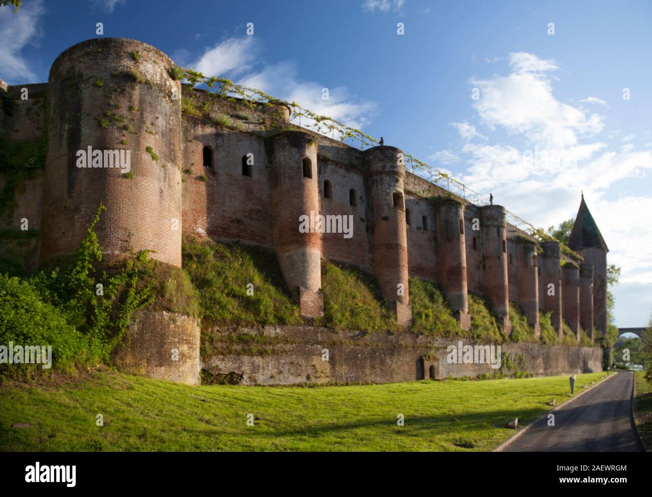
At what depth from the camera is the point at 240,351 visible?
2086 cm

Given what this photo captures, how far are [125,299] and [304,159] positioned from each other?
1117cm

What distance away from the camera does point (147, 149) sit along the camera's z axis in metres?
19.5

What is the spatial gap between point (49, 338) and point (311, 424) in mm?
6638

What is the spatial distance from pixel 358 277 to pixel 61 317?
1505cm

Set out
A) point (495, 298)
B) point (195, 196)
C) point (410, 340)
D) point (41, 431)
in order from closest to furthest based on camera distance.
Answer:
point (41, 431)
point (195, 196)
point (410, 340)
point (495, 298)

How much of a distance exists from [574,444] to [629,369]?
6031 cm

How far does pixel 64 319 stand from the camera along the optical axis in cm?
1602

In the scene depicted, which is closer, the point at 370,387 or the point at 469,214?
the point at 370,387

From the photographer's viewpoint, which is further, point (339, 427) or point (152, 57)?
point (152, 57)

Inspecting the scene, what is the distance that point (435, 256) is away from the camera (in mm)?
35625

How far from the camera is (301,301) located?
23.9 metres

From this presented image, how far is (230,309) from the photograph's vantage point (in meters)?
21.4

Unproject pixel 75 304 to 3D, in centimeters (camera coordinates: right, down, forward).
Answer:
(-678, 151, 1675)

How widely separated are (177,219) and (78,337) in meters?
6.00

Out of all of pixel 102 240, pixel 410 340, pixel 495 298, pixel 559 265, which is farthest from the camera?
pixel 559 265

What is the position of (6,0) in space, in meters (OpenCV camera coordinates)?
(-7.33, -5.69, 14.19)

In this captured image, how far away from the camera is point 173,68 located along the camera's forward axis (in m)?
21.0

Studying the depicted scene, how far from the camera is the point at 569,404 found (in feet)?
73.3

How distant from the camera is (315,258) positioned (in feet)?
81.9

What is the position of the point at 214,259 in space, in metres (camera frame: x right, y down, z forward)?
(-4.04, 0.40, 22.34)

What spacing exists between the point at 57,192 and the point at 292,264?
911cm
